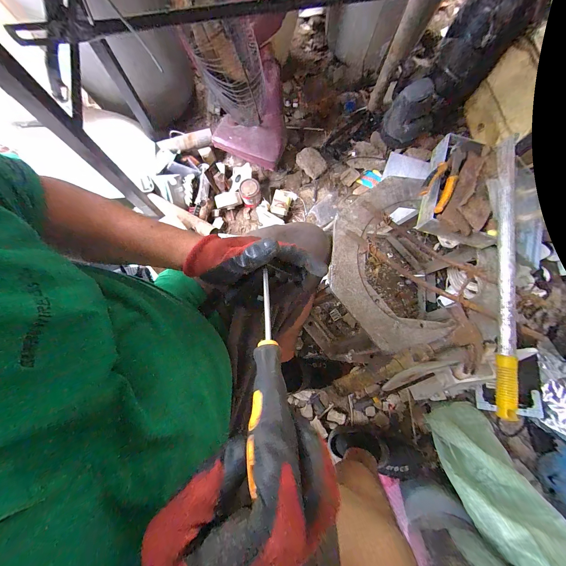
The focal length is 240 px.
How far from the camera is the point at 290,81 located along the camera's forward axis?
41.31 inches

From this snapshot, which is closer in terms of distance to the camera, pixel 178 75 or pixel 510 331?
pixel 510 331

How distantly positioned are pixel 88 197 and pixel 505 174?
0.729 metres

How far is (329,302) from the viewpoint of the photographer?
2.822 ft

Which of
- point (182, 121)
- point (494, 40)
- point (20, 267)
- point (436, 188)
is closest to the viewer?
point (20, 267)

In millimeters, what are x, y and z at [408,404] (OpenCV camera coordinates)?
(413, 397, 789)

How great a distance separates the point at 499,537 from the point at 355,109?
54.73 inches

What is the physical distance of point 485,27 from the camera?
0.783 meters

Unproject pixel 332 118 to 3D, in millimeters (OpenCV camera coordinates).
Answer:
(207, -687, 1007)

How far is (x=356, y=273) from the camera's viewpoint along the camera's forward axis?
511 millimetres

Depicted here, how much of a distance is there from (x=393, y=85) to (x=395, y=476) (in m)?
1.327

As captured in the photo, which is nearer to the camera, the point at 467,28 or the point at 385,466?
the point at 385,466

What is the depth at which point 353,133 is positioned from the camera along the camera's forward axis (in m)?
0.998

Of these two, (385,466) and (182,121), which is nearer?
(385,466)

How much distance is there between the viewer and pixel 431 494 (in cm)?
67.9

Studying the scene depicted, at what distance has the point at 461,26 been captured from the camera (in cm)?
82.6

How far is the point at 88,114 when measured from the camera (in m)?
0.783

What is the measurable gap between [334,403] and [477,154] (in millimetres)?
782

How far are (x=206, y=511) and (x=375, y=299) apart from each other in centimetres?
44.9

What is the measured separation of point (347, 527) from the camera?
34.2 cm

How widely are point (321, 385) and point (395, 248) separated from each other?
0.557 m

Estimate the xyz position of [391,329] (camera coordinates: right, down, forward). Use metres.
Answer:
(0.221, 0.095, 0.491)

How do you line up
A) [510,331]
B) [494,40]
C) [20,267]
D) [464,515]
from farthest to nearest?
[494,40], [464,515], [510,331], [20,267]
